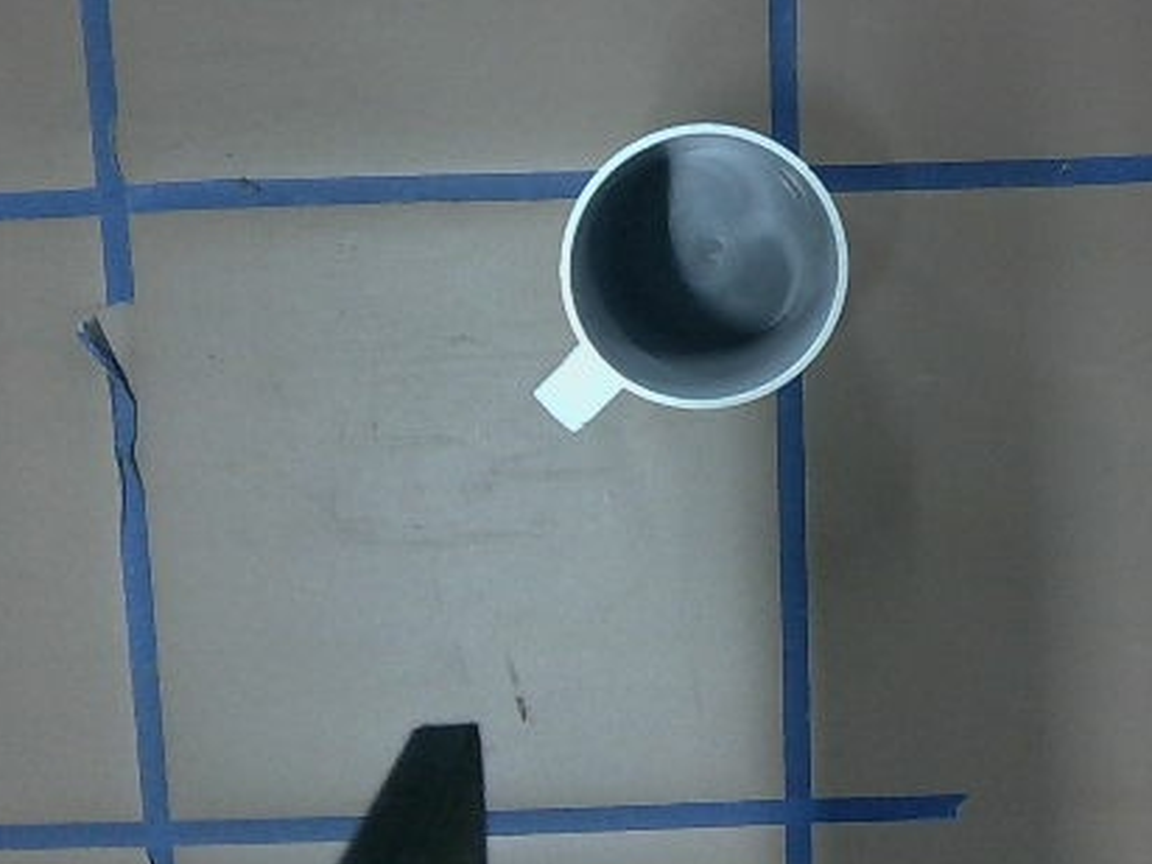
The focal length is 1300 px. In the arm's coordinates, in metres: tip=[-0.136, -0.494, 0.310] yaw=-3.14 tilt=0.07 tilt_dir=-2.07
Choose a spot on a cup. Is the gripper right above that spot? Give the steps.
Cup: pixel (700, 244)
Going straight down, the gripper lands at: (781, 405)
Gap right in the picture: about -0.028 m
Gap up in the picture: about 0.060 m
Picture right, in the arm's axes = (cos(yaw), sin(yaw)) = (cos(-3.14), sin(-3.14)) = (-1.000, -0.002)
Picture up, in the arm's axes = (-sin(yaw), cos(yaw)) = (0.002, -1.000)
Move = gap right * picture right + gap up * picture up = -0.028 * (-1.000, -0.002) + 0.060 * (0.002, -1.000) = (0.028, -0.060) m
Goal = tip + move = (-0.136, -0.494) + (0.028, -0.060) = (-0.108, -0.554) m
Length of the move = sqrt(0.028^2 + (-0.060)^2) = 0.066 m
Lined up (within 0.02 m)? 0.066 >= 0.02, so no
